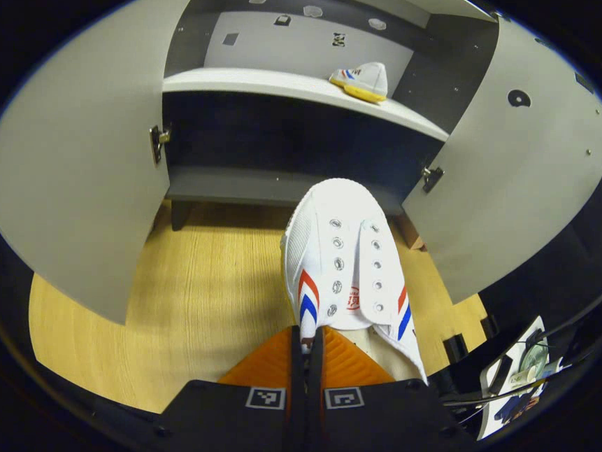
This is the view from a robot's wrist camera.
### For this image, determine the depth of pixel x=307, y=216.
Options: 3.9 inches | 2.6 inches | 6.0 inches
6.0 inches

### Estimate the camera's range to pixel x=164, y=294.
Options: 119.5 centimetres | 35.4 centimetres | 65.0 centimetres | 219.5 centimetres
35.4 centimetres

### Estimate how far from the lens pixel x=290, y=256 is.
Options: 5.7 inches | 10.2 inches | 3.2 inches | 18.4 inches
5.7 inches

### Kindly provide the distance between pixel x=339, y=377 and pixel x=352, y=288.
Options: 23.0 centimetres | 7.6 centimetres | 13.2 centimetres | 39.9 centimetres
7.6 centimetres

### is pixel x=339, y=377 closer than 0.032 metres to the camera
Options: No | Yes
No

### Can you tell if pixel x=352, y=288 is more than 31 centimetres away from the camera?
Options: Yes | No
No

